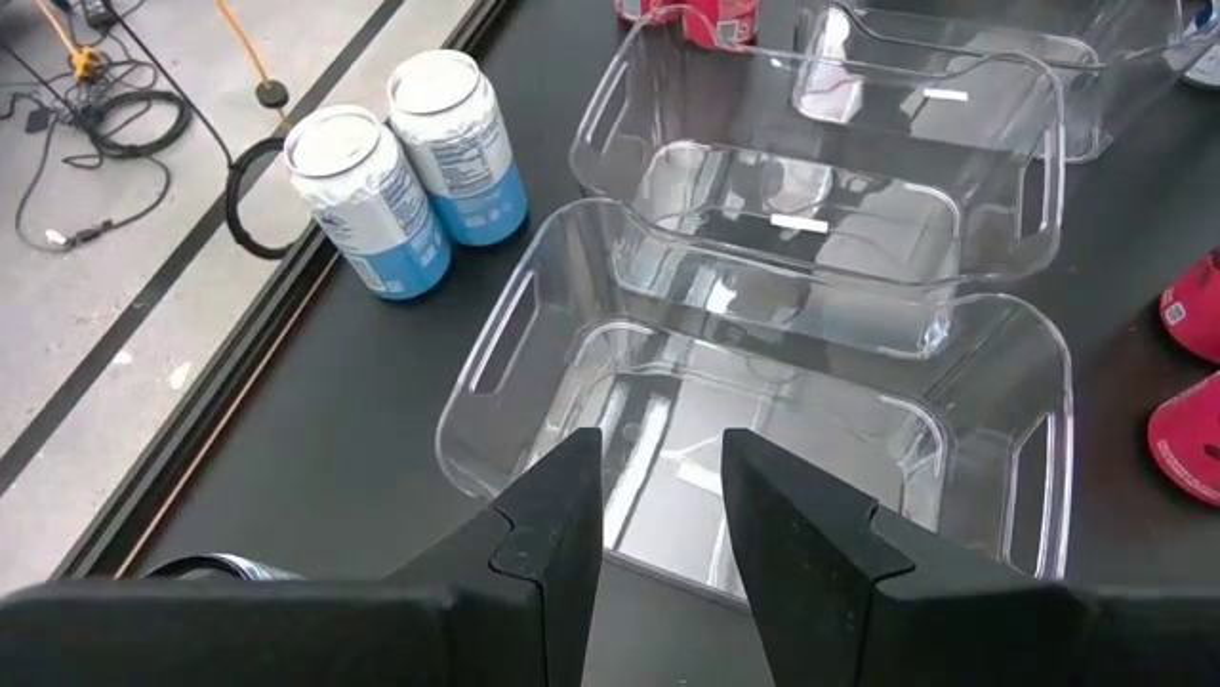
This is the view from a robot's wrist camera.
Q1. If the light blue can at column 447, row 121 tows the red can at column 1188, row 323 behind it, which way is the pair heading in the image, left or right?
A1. left

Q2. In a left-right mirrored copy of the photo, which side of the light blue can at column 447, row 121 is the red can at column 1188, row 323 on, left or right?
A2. left

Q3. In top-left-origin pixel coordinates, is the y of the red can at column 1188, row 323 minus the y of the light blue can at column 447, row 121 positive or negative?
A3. positive

